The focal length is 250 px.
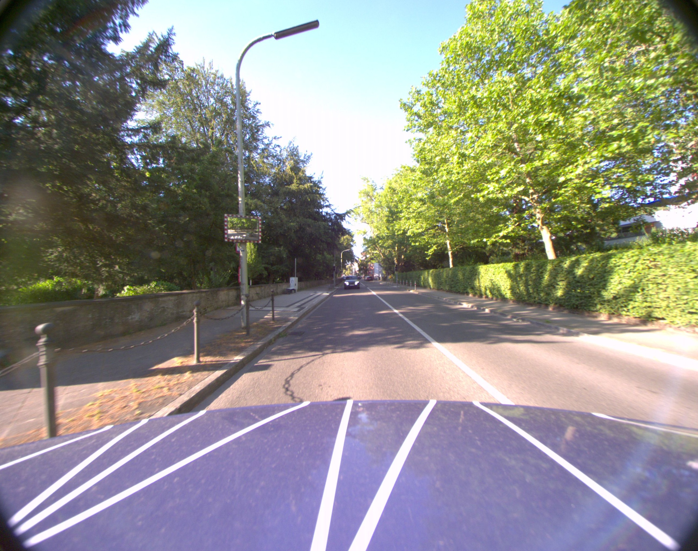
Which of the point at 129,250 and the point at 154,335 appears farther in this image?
the point at 129,250

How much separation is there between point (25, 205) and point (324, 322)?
7606 mm

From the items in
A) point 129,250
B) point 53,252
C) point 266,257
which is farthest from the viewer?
point 266,257

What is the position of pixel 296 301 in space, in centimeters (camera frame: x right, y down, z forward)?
(-327, 140, 1494)

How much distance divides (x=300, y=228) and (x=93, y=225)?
2173 centimetres

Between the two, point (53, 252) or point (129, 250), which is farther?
point (129, 250)

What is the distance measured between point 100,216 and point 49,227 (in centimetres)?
96

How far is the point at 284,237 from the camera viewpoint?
2489cm

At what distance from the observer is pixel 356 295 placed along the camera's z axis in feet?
64.3

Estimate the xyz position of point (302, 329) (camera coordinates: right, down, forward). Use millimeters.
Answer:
(-1559, 1662, 7958)

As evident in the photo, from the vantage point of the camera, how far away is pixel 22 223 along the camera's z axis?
17.4 feet

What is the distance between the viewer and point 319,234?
26.8 meters

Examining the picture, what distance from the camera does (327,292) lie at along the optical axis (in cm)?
2233

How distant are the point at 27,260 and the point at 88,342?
2.07m

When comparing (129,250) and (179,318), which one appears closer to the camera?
(129,250)

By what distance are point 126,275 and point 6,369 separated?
3.75 metres

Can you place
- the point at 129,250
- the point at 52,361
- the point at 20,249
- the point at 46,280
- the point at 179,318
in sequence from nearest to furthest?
the point at 52,361
the point at 20,249
the point at 46,280
the point at 129,250
the point at 179,318

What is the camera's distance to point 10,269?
16.9 ft

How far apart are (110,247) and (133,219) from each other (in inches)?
49.9

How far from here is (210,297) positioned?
9.48 metres

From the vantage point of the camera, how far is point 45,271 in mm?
5342

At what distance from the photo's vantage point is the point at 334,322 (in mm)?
8985

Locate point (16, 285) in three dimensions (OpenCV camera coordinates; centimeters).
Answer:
(-765, 15, 561)
